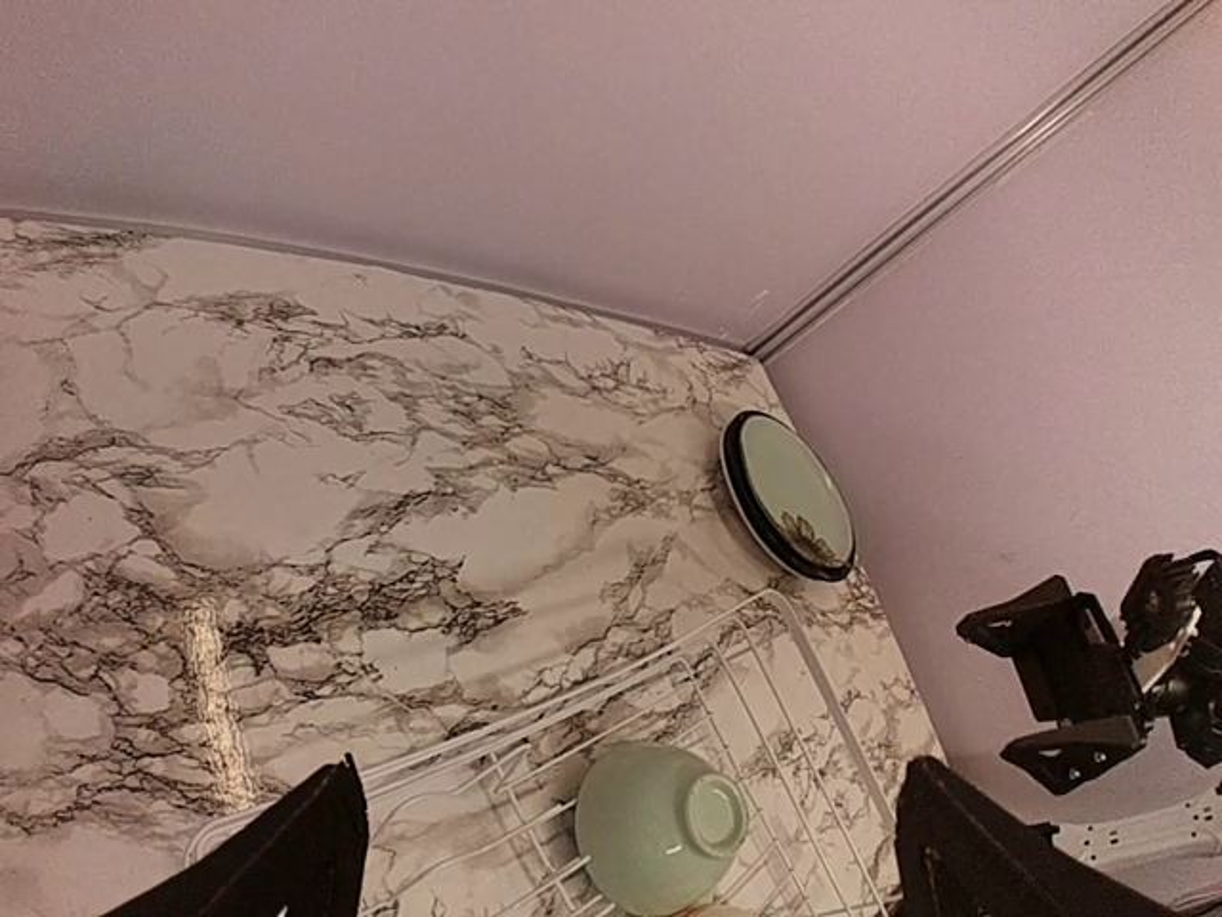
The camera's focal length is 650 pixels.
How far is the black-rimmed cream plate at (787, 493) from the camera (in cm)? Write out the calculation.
True size ≈ 21.5 cm
Opposite edges: (736, 415), (836, 582)
Size in the image = √((836 - 736)² + (582 - 415)²) = 195 px
Depth = focal length · true size / size in the image = 650 · 21.5 / 195 = 71.7 cm
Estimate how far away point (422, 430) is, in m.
0.465
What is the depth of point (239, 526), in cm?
33.3
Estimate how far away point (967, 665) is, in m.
0.751
